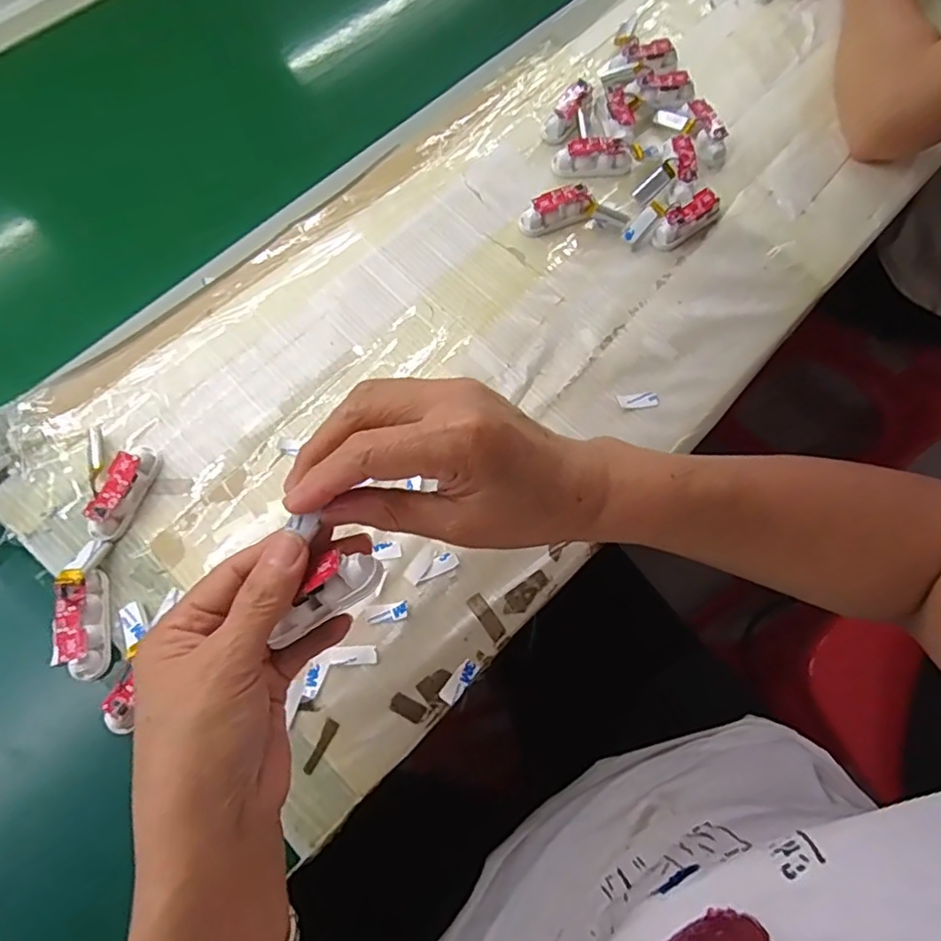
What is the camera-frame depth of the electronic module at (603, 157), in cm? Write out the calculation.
Opposite edges: (553, 159), (643, 156)
Real span parallel to the image plane: about 7.1 cm
Apparent span = sqrt((643 - 553)^2 + (159 - 156)^2) = 90 px
Focal length: about 610 px
Distance = focal length * real span / apparent span = 610 * 7.1 / 90 = 48.1 cm
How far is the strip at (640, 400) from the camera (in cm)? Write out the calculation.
Opposite edges: (618, 403), (659, 399)
Real span parallel to the image plane: about 2.8 cm
Apparent span = sqrt((659 - 618)^2 + (403 - 399)^2) = 41 px
Distance = focal length * real span / apparent span = 610 * 2.8 / 41 = 41.7 cm
